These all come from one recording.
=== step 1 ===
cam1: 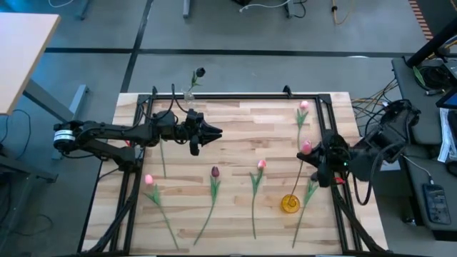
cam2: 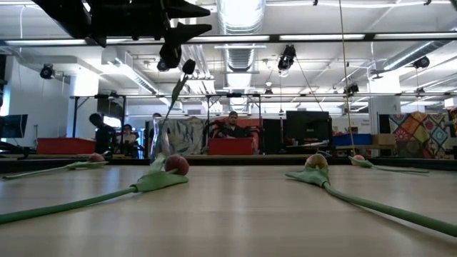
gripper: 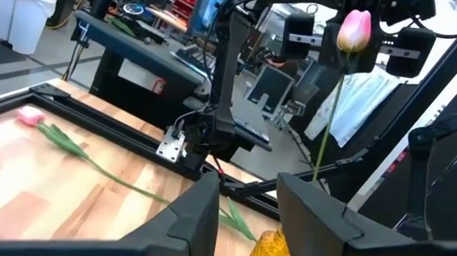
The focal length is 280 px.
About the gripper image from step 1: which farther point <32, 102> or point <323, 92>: Point <323, 92>
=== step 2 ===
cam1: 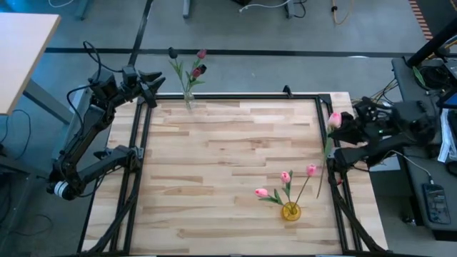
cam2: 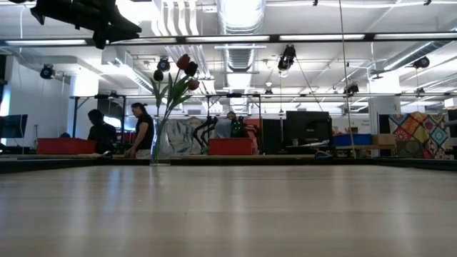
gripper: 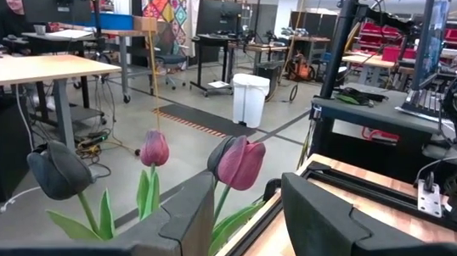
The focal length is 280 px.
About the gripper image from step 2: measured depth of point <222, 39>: 183.6 inches
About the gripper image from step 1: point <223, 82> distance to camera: 23.4 inches
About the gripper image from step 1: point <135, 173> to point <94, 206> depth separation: 4.9 inches
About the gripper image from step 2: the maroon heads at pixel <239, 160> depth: 9.1 inches
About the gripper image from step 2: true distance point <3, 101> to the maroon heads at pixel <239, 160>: 96.8 inches
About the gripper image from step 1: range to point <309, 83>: 218.8 inches
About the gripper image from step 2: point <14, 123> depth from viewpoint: 79.1 inches
